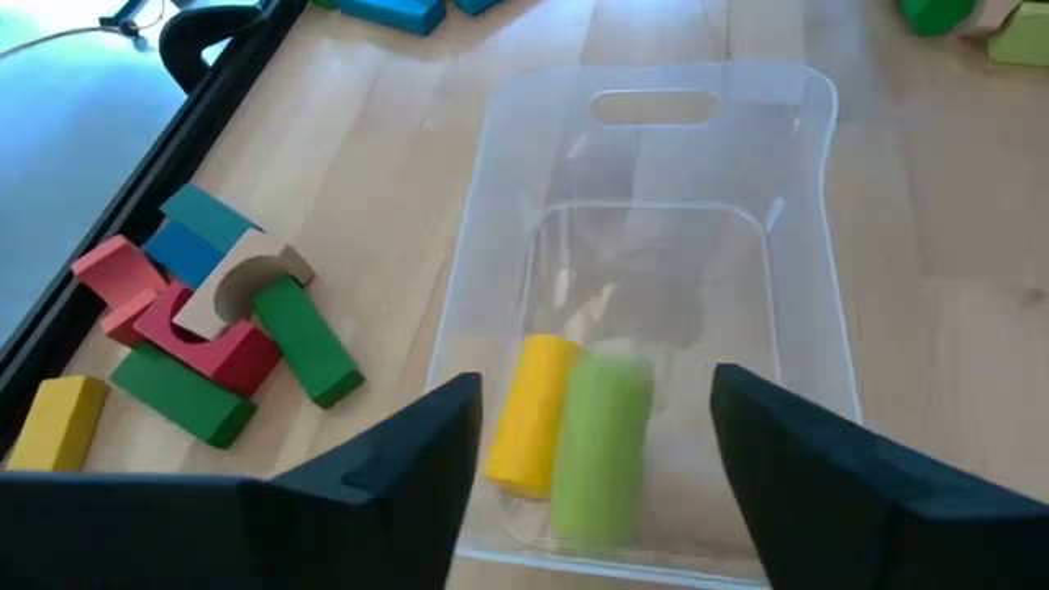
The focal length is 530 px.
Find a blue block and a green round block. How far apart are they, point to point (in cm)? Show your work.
Blue block: pixel (176, 248), depth ~ 30.3 cm
Green round block: pixel (599, 464), depth ~ 19.5 cm
Difference across the image ~ 24.6 cm
Depth difference = 30.3 - 19.5 = 10.8 cm
Total distance = sqrt(difference across the image**2 + depth difference**2) = sqrt(24.6**2 + 10.8**2) = 26.9 cm
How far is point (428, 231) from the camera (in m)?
0.30
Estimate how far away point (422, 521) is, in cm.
7.0
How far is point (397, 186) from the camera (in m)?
0.32
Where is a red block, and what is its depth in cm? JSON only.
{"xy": [235, 359], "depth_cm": 24.8}
